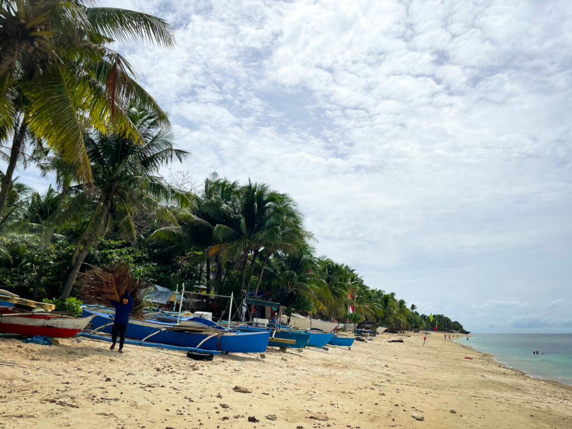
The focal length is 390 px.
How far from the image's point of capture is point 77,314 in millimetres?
11531

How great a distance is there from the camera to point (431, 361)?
26109 millimetres

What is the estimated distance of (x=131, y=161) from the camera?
1750 centimetres

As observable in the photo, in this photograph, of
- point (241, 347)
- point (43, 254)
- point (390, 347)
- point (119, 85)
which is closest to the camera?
point (119, 85)

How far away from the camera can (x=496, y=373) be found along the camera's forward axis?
2122 centimetres

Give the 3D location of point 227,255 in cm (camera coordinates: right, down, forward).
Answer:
(-361, 251, 2391)

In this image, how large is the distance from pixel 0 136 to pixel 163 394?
799 cm

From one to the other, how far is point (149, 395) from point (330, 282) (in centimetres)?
3580

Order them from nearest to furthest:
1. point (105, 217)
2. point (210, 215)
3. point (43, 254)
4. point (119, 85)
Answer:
point (119, 85), point (105, 217), point (43, 254), point (210, 215)

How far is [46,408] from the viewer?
5125mm

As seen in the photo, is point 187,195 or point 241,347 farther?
point 187,195

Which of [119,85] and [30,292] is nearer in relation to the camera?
[119,85]

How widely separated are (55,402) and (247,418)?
8.97ft

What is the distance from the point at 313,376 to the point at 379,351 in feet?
65.5

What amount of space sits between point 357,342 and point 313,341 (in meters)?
15.5

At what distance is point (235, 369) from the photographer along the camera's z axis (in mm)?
10609

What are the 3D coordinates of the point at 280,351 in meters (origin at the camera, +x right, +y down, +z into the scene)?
(-0.27, 6.19, 17.69)

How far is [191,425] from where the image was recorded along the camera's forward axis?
5.36 metres

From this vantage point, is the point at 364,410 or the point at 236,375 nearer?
the point at 364,410

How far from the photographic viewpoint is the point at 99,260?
74.1 feet

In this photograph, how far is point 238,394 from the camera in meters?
7.59

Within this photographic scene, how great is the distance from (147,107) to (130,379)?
729cm

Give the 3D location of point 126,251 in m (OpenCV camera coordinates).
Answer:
(-9.86, 2.30, 24.16)
